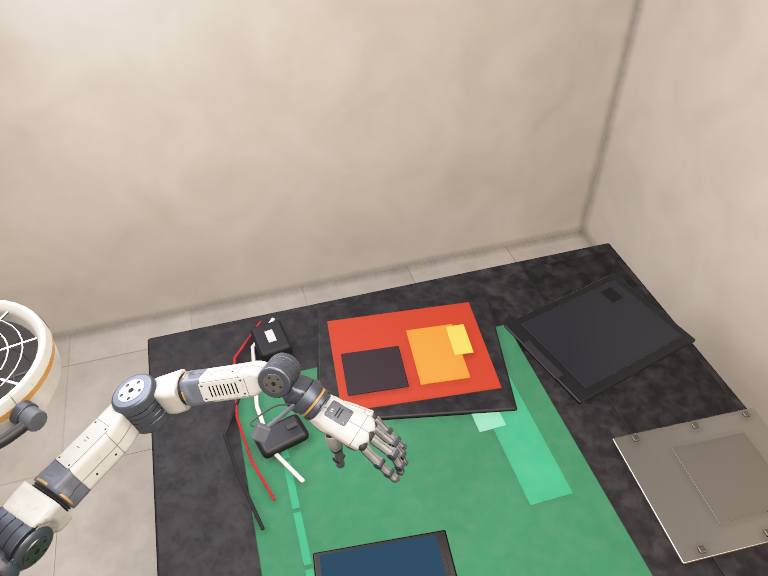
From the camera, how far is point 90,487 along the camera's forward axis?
108.7cm

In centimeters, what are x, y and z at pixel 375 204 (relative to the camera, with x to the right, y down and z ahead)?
(-4.0, -39.0, 310.7)

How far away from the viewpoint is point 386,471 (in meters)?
1.09

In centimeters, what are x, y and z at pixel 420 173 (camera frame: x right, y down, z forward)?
(16.8, -52.7, 306.0)

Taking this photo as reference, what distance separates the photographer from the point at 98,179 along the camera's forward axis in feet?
8.64

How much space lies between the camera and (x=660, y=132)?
2815 millimetres

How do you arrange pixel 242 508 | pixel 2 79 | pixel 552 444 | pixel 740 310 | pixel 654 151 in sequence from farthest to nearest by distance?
pixel 654 151 → pixel 740 310 → pixel 2 79 → pixel 552 444 → pixel 242 508

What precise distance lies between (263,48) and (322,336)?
1.14 m

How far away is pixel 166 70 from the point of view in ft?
7.95

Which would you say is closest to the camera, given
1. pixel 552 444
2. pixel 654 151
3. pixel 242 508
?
pixel 242 508

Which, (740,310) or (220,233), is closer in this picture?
(740,310)

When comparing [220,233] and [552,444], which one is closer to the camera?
[552,444]

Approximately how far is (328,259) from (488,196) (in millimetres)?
846

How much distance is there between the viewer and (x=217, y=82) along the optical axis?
98.68 inches

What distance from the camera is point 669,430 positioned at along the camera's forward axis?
1837mm

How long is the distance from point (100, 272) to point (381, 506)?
1867 millimetres

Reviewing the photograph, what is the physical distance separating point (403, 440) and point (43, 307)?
197.6 cm

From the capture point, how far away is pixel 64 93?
237.7cm

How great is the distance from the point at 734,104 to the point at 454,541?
72.55 inches

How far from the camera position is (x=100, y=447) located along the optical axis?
42.74 inches

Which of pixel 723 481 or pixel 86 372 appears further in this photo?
pixel 86 372

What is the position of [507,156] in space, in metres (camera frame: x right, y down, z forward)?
(0.583, -0.621, 3.137)

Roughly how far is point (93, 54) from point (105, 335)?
4.376 feet
